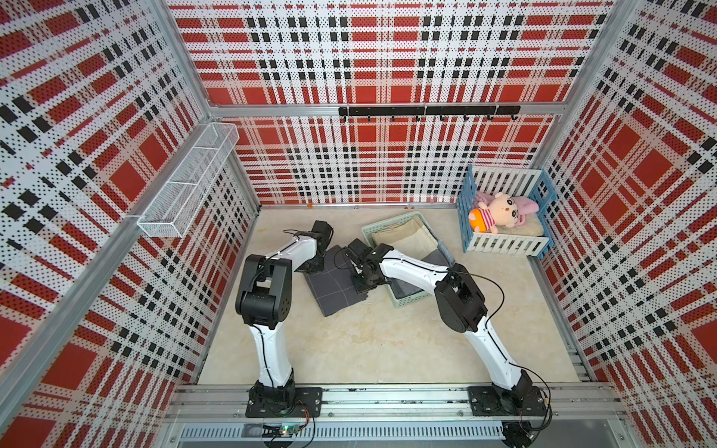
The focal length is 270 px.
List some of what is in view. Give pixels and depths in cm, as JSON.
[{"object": "pink plush doll", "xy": [493, 211], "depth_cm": 98.6}, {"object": "blue white toy crib", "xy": [536, 183], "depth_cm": 111.4}, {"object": "cream fluffy crib mattress", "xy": [532, 225], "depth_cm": 104.9}]
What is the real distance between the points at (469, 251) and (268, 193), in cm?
90.9
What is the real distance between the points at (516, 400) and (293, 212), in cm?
104.5
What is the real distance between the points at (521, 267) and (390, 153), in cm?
67.1
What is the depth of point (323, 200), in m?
1.283
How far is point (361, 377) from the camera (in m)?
0.804
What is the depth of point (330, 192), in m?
1.255
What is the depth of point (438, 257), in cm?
97.6
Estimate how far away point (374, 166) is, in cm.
114.2
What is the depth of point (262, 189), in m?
1.224
